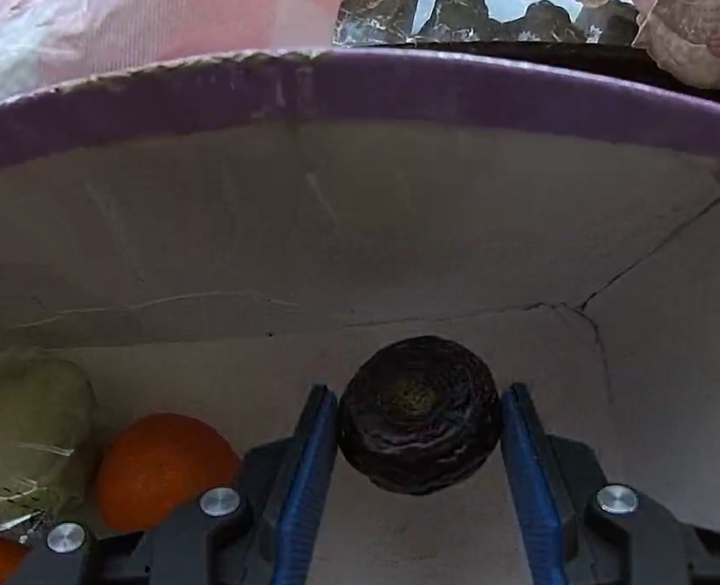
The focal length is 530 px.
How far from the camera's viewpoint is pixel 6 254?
0.364ft

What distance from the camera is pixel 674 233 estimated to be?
0.407 ft

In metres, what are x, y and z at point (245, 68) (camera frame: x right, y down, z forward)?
(-0.019, -0.036, 0.079)

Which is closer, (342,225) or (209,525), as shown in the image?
(209,525)

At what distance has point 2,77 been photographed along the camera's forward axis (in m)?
0.081

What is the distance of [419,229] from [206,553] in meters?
0.085

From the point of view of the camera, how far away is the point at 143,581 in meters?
0.069

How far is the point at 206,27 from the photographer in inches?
3.62

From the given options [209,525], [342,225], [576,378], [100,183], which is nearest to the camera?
[209,525]

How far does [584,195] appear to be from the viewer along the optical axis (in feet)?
0.358

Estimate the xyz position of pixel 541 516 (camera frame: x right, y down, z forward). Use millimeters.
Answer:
(28, 36, 76)

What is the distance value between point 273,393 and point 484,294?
7.7cm

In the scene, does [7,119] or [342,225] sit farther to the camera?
[342,225]

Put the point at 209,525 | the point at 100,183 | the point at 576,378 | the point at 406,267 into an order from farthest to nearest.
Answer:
the point at 576,378 → the point at 406,267 → the point at 100,183 → the point at 209,525

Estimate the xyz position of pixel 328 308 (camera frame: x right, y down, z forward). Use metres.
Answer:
(-0.010, 0.005, 0.168)

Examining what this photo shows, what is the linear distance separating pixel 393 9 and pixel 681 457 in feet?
3.170

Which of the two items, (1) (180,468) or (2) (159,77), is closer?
(2) (159,77)

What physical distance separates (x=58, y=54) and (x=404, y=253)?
0.095 meters

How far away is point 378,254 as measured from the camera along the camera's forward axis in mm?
135

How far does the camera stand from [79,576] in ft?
0.203

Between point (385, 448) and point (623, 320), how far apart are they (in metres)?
0.101

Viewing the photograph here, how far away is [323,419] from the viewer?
0.365 feet

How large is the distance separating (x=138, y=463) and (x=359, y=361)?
8.1 cm
